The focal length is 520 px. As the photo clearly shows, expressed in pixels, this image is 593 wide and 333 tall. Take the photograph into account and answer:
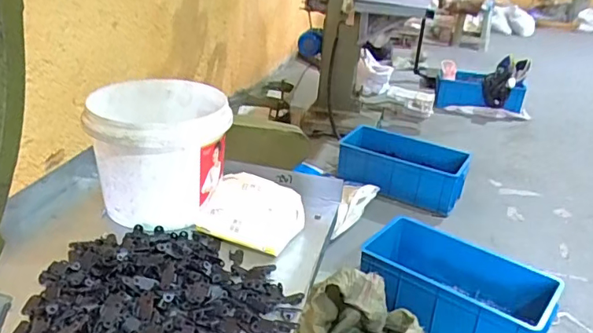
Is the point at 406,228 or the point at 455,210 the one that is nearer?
the point at 406,228

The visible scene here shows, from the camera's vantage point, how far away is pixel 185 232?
0.68 m

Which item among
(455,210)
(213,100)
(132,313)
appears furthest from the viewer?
(455,210)

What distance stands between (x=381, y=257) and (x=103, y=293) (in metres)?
1.31

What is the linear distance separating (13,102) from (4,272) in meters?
0.41

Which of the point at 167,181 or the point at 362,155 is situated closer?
the point at 167,181

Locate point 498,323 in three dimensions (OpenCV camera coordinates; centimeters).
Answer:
(59.6, 46.6, 153.4)

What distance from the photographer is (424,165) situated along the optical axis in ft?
8.35

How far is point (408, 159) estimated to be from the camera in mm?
2621

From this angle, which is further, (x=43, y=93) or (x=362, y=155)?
(x=362, y=155)

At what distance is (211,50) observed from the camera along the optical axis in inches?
113.53

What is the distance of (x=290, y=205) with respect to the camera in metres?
0.67

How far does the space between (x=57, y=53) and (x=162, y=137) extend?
4.673 feet

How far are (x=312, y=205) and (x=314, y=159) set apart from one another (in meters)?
1.93

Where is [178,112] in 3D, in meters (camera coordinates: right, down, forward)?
(-0.179, -0.082, 0.786)

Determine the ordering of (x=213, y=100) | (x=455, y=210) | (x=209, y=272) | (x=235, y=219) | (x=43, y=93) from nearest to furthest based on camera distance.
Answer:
1. (x=209, y=272)
2. (x=235, y=219)
3. (x=213, y=100)
4. (x=43, y=93)
5. (x=455, y=210)

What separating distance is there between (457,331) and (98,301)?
1.32 meters

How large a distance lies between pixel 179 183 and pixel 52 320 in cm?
21.9

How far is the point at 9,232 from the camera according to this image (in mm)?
659

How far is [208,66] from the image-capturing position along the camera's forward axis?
2.83 meters

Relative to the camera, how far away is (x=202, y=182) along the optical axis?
68.5 cm

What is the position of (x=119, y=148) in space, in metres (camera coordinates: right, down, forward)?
(-0.214, -0.022, 0.628)

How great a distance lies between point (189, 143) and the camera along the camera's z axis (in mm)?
639
